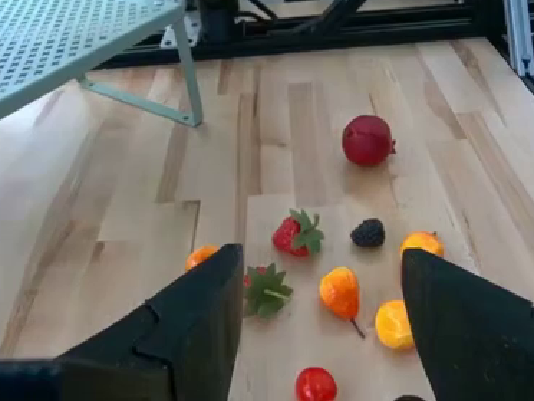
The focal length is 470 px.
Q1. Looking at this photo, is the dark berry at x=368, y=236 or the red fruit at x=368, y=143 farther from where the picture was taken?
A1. red fruit

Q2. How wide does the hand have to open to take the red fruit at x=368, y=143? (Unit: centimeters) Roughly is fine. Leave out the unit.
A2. 5

